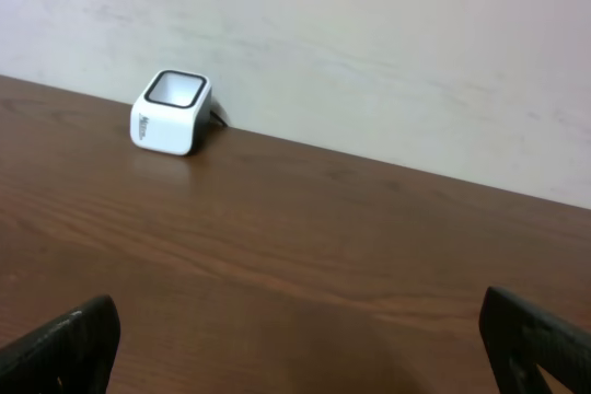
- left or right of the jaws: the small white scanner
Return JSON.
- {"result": "left"}
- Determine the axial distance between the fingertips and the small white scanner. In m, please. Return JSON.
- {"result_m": 0.409}
